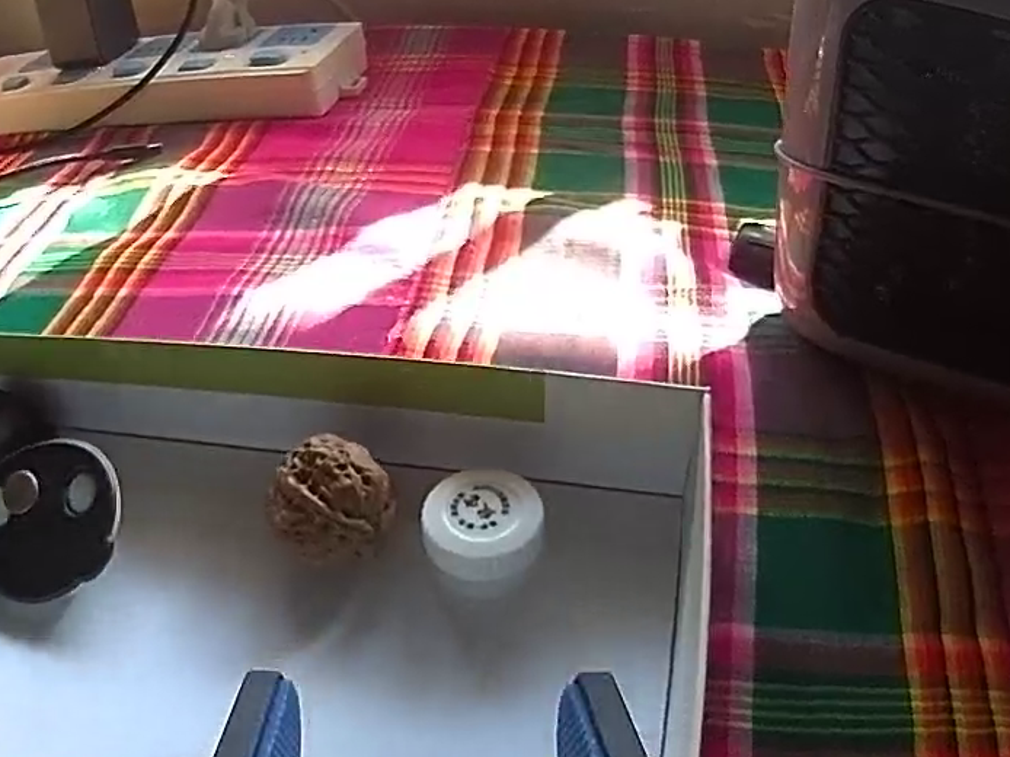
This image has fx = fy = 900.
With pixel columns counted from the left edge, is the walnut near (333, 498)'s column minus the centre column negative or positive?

negative

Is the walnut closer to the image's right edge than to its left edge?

no

